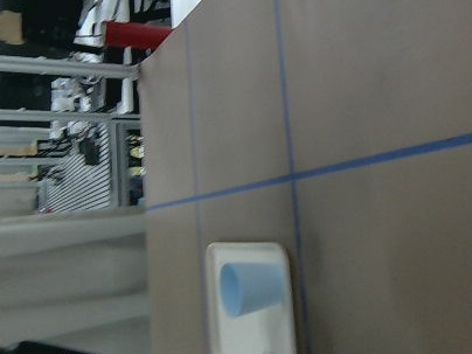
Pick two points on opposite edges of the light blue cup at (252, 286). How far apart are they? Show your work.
Physical size ≈ 6.8 cm
Edges: (252, 263), (252, 311)
Size in pixels = 311 - 263 = 48 px
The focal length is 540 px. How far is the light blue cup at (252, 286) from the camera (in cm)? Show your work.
Distance = focal length × physical size / size in pixels = 540 × 6.8 / 48 = 76.5 cm
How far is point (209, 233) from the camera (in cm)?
111.2
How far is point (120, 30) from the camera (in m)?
1.352
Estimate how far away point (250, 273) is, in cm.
78.2
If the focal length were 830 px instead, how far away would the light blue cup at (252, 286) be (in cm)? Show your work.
Distance = focal length × physical size / size in pixels = 830 × 6.8 / 48 = 117.6 cm
